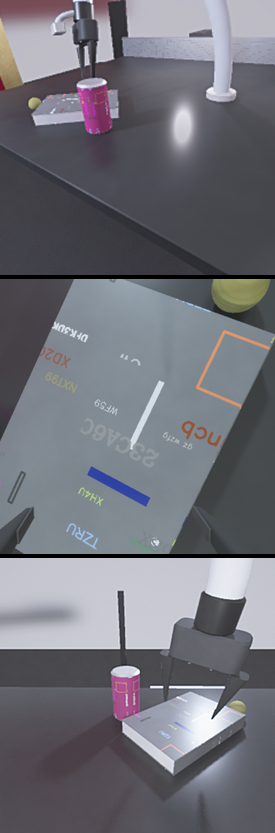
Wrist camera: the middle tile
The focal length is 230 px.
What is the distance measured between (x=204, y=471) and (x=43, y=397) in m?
0.136

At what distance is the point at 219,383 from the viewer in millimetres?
176

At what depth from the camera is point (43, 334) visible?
22.1 centimetres

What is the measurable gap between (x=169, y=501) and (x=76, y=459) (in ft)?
0.253

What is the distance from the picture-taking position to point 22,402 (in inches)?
7.28

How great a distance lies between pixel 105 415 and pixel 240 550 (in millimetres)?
119

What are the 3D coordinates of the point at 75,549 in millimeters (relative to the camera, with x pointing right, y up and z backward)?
(-49, -103, -177)

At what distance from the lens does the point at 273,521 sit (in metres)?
0.202

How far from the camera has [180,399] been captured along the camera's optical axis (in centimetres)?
17.7

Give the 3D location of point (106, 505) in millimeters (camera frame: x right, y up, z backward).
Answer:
(-24, -68, -177)

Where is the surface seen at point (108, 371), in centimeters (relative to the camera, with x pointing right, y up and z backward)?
(-2.3, 3.5, -18.1)

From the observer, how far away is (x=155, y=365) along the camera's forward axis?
0.179 m

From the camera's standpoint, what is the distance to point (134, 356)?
0.593ft

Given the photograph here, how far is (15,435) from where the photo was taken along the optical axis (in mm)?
184

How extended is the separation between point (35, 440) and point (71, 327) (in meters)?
0.097

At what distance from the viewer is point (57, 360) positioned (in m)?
0.184
